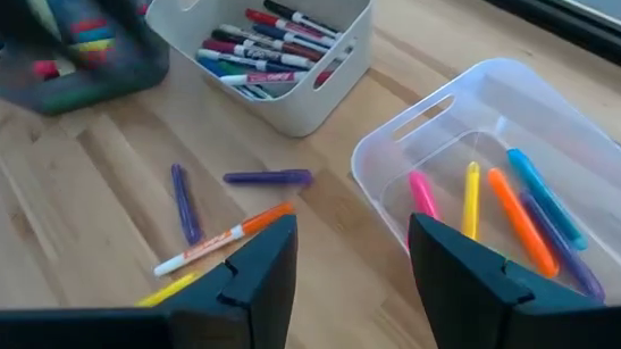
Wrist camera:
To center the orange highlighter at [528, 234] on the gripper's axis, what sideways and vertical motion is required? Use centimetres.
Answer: right by 14.2 centimeters, then down by 8.7 centimeters
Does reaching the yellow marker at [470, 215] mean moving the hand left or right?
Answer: right
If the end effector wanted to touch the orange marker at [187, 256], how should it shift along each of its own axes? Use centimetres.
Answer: left by 13.2 centimeters, then down by 13.7 centimeters, then forward by 18.5 centimeters
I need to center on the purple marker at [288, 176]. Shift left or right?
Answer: left
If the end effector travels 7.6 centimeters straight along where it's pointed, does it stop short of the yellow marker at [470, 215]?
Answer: yes
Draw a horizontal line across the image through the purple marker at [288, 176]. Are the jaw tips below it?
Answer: yes
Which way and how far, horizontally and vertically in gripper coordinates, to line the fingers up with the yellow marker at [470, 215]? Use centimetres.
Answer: right by 10.5 centimeters, then down by 8.2 centimeters
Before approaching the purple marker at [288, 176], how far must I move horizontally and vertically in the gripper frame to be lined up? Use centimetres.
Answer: left by 4.1 centimeters, then down by 7.2 centimeters
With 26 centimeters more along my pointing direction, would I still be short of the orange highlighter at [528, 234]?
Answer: no
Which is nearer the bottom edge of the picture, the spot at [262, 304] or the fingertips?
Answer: the spot at [262, 304]
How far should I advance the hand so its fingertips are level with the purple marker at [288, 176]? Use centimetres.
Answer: 21.5 centimeters
